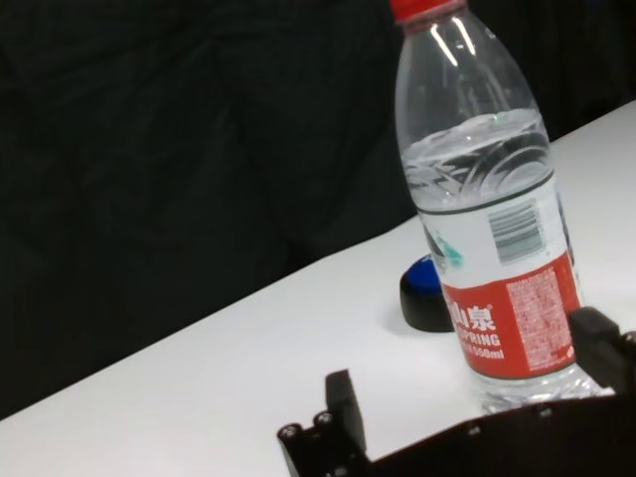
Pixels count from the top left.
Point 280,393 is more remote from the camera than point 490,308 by 14.8 cm.
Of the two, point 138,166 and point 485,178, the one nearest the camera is point 485,178.
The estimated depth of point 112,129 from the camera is 53.1 cm.
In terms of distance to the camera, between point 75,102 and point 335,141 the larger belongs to point 335,141.
